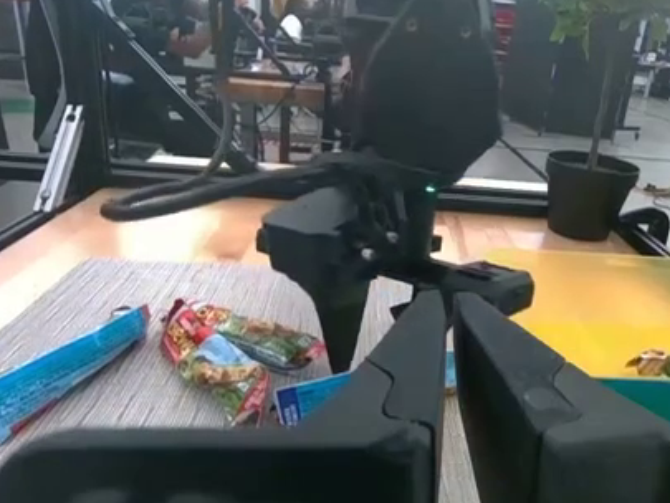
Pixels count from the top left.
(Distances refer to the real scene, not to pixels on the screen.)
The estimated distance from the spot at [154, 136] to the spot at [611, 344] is 0.64 meters.
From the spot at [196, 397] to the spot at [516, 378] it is 0.32 meters.
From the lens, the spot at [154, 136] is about 0.78 meters away.
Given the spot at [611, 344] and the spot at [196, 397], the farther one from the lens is the spot at [611, 344].
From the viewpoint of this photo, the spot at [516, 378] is 0.07 meters away.
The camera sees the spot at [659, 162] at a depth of 4.33 meters.
